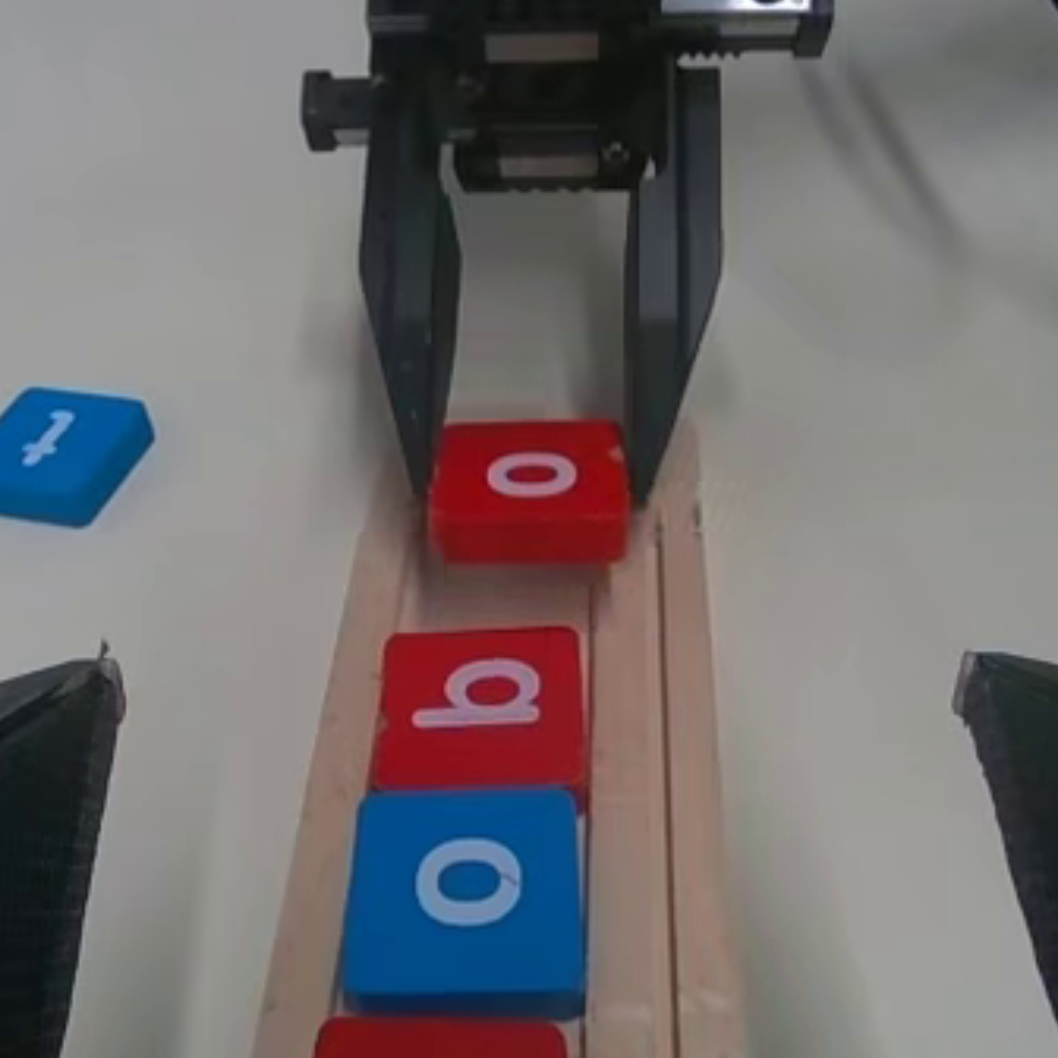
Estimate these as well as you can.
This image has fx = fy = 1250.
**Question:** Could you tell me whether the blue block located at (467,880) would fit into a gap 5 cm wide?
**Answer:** yes

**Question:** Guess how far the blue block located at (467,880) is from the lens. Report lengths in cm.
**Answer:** 14.5 cm

